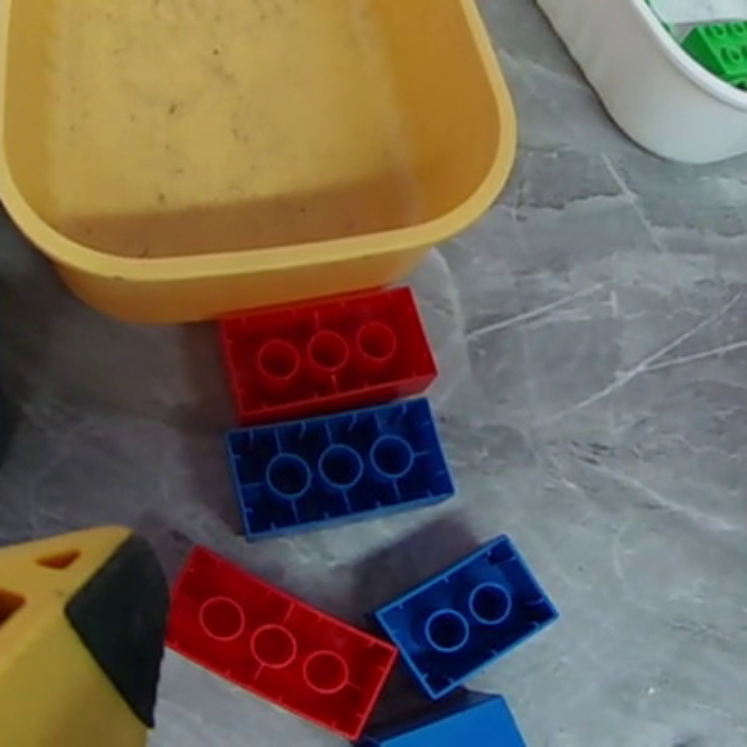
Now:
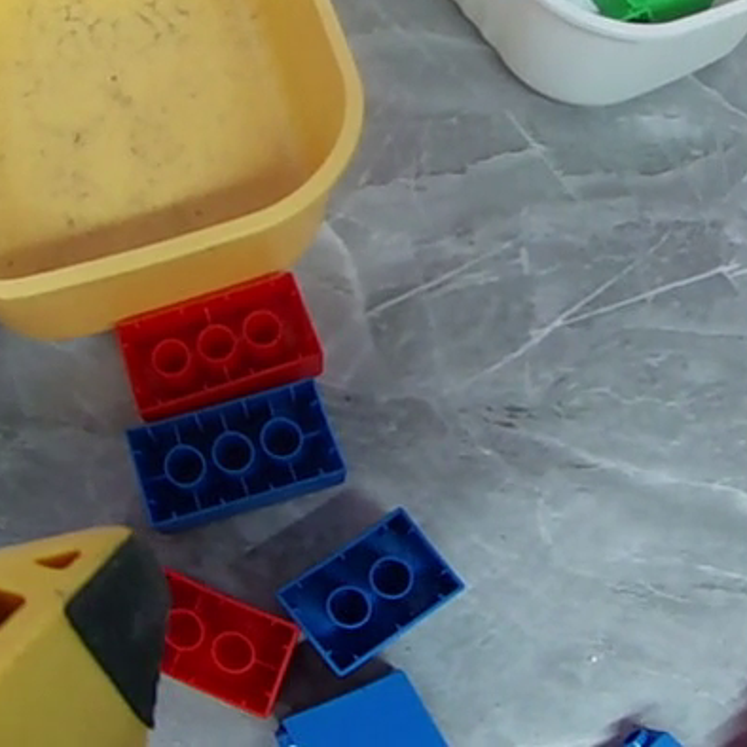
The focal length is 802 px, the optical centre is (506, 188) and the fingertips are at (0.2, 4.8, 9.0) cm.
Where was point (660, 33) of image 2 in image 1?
out of view
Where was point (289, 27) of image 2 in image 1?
[414, 37]
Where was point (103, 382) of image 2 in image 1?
[188, 373]
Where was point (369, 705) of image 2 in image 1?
[466, 730]
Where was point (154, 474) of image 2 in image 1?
[252, 481]
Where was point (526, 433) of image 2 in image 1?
[607, 470]
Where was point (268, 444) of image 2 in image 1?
[377, 461]
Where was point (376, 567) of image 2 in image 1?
[476, 592]
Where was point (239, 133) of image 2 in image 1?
[348, 134]
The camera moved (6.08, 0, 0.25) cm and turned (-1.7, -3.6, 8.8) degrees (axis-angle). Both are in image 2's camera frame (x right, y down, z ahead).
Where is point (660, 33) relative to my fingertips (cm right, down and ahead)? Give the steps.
In image 1: out of view, so can't triangulate
Depth ≈ 29.5 cm
Right of the camera ≈ 5.8 cm
Down from the camera ≈ -5.9 cm
From the fingertips = (right, down, depth) - fingertips = (5.8, -5.9, 29.5) - (0.2, 4.8, 9.0) = (5.6, -10.7, 20.5) cm
Would closing now pinch that exact spot? no
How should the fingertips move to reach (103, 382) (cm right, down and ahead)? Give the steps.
In image 1: (188, 373)
Lens distortion: too large to triangulate
Depth ≈ 24.3 cm
Right of the camera ≈ -13.9 cm
Down from the camera ≈ 6.7 cm
From the fingertips = (right, down, depth) - fingertips = (-13.9, 6.7, 24.3) - (0.2, 4.8, 9.0) = (-14.1, 1.9, 15.3) cm
Would closing now pinch that exact spot? no
